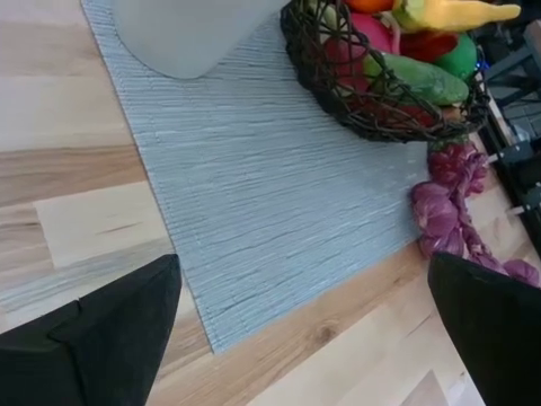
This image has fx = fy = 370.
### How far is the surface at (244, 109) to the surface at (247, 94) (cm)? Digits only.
2.1

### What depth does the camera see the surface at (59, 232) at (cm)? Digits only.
21.8

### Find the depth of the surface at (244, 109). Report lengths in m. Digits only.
0.343

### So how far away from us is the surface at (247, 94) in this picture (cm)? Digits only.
35.3

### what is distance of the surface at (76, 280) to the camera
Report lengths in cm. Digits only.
21.5

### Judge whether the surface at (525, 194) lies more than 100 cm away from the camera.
no

